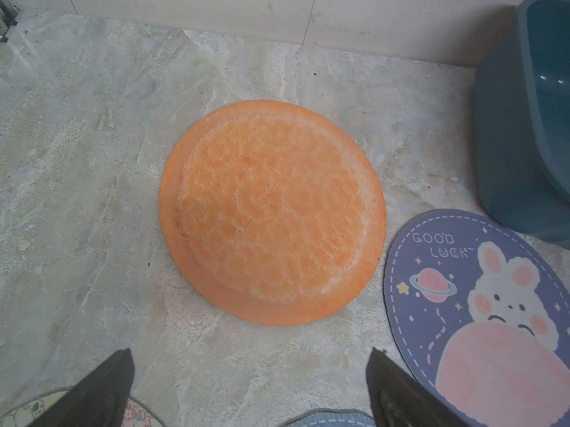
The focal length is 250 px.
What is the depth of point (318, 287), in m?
0.203
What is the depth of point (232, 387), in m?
0.178
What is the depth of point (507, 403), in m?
0.188
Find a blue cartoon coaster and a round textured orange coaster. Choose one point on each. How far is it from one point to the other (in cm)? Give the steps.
Blue cartoon coaster: at (484, 319), depth ≈ 20.9 cm
Round textured orange coaster: at (272, 210), depth ≈ 22.4 cm
Offset across the image ≈ 20.0 cm
Depth offset = 22.4 - 20.9 = 1.5 cm
Straight-line distance = √(offset across the image² + depth offset²) = √(20.0² + 1.5²) = 20.1 cm
